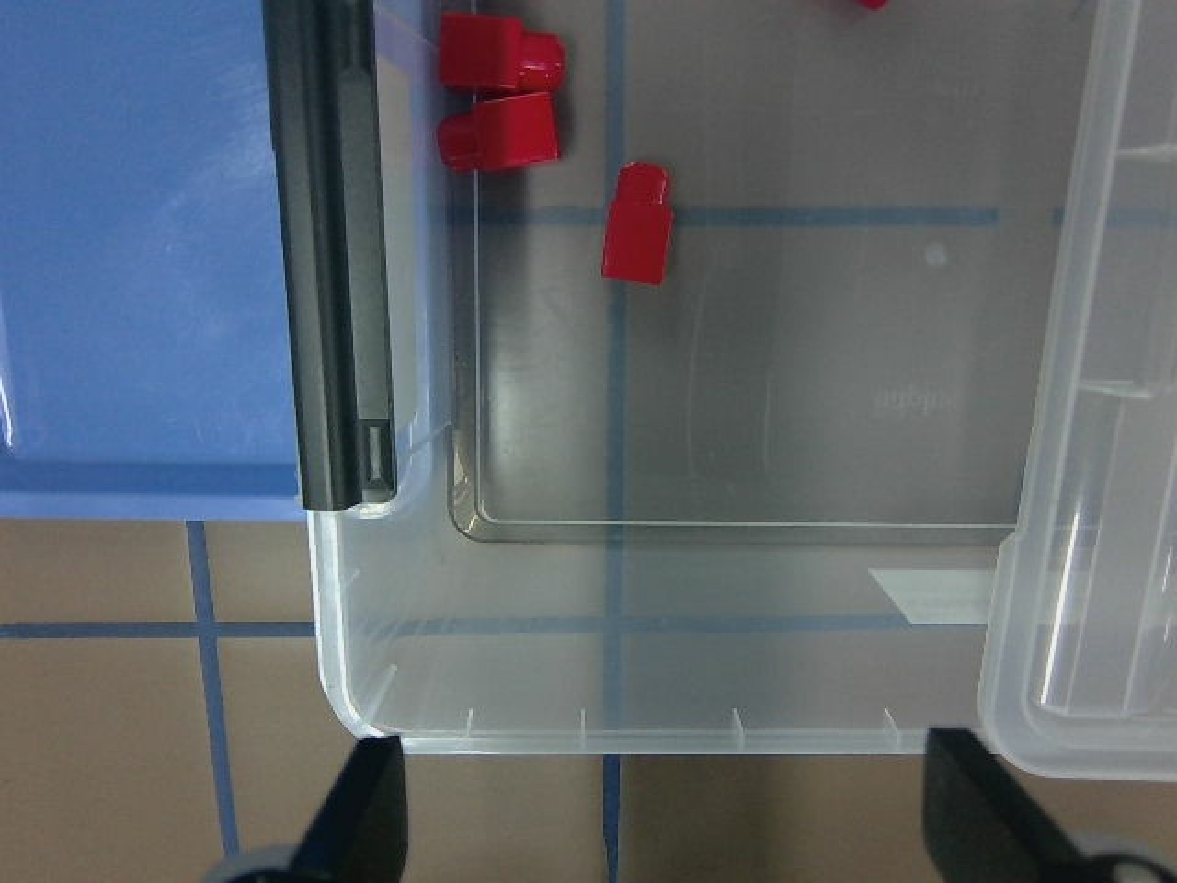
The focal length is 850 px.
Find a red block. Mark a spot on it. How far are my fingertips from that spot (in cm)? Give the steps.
Where the fingertips would meet: pixel (659, 751), depth ~ 16.0 cm
Red block: pixel (639, 212), depth ~ 41.6 cm
Ahead = object depth - fingertip depth = 41.6 - 16.0 = 25.6 cm
Right of the fingertips ~ 1.0 cm
Down from the fingertips ~ -17.1 cm
Straight-line distance = sqrt(ahead**2 + right**2 + down**2) = sqrt(25.6**2 + 1.0**2 + (-17.1)**2) = 30.8 cm
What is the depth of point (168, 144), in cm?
43.7
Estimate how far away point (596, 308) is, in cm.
46.2
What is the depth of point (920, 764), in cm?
54.1
